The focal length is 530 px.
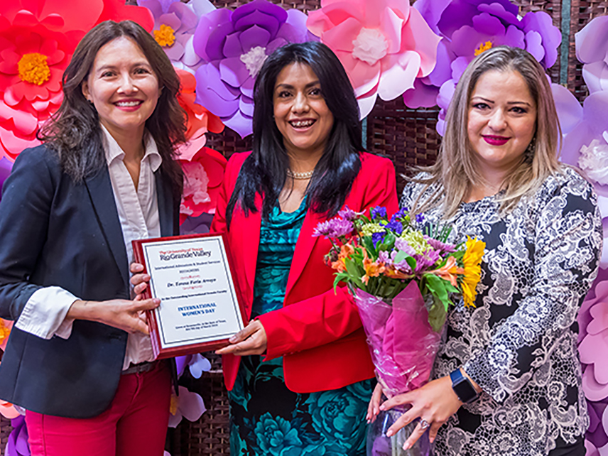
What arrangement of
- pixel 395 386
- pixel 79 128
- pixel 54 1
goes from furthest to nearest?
pixel 54 1, pixel 79 128, pixel 395 386

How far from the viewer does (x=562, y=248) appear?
1372 millimetres

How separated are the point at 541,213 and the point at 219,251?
0.92m

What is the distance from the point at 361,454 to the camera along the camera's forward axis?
173cm

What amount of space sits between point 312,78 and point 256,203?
0.45 metres

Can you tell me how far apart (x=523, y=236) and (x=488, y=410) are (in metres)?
0.48

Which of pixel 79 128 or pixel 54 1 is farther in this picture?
pixel 54 1

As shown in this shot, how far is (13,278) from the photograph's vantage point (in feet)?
4.95

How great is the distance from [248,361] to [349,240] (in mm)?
670

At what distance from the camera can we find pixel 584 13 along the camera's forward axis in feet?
6.98

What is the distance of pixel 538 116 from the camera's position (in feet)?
4.97

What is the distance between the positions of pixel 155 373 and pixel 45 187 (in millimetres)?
686

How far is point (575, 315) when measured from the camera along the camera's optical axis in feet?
4.58

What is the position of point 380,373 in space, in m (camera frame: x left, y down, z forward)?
(-0.20, 0.38, 1.40)

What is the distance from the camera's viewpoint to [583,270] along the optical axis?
1.35 metres

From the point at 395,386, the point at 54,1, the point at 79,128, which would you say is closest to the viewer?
the point at 395,386

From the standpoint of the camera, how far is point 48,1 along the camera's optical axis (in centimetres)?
201

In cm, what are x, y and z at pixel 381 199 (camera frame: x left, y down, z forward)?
(-25, -9, 171)

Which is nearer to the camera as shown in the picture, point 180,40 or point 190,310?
point 190,310

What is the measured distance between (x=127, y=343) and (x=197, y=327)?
27 cm

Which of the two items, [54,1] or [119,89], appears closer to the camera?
[119,89]

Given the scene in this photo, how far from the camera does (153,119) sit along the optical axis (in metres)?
1.82

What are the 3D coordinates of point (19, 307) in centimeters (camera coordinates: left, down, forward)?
(78, 22, 146)
